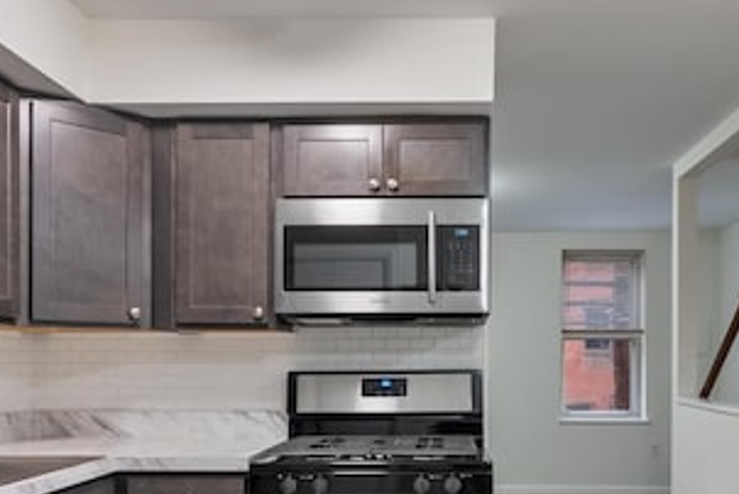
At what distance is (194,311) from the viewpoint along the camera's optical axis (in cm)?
285

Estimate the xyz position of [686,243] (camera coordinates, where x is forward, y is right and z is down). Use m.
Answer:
(4.35, 1.86, -0.02)

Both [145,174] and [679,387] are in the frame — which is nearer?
[145,174]

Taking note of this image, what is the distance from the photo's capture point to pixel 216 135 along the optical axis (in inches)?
116

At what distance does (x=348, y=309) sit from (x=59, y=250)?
0.99 m

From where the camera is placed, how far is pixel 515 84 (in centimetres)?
333

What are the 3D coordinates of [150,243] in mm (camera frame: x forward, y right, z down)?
(2915, -799, -2)

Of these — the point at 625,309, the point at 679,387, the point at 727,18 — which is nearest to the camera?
the point at 727,18

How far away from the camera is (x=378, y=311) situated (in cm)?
276

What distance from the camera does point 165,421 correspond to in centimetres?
307

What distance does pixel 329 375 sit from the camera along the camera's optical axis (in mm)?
3033

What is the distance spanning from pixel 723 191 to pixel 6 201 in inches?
179

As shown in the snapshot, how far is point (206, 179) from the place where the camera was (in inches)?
115

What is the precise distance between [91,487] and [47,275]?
29.0 inches

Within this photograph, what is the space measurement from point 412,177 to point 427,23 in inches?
21.2

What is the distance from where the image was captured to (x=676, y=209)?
176 inches

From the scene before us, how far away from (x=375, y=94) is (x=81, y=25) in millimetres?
1058

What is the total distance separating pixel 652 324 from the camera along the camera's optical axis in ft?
21.7

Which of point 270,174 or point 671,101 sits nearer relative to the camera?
point 270,174

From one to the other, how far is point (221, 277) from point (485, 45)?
126 centimetres

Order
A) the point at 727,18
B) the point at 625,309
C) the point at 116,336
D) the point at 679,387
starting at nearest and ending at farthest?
1. the point at 727,18
2. the point at 116,336
3. the point at 679,387
4. the point at 625,309

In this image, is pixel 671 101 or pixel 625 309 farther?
pixel 625 309

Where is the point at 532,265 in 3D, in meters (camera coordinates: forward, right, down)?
(6.78, 1.47, 0.18)
